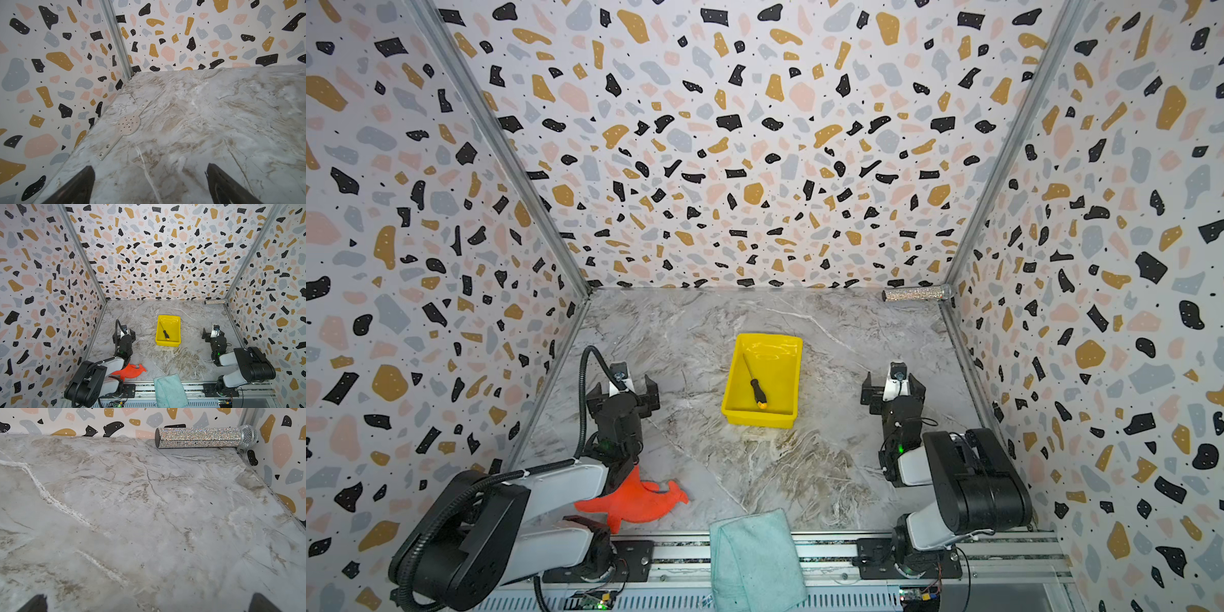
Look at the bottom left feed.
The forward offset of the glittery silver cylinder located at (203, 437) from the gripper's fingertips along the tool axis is 13.9 inches.
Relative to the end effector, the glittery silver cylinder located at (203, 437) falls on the right.
